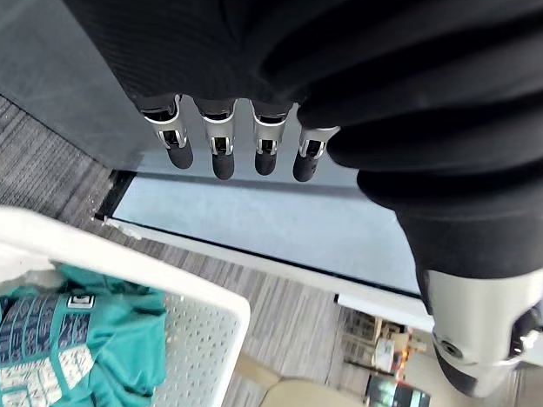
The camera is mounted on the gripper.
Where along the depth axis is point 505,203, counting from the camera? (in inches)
2.1 inches

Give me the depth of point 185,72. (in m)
0.079 metres

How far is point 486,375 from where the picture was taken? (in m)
0.125 metres

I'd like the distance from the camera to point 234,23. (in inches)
2.3 inches

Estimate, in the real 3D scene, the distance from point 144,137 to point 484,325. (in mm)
556 millimetres

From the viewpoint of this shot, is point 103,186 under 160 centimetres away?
yes

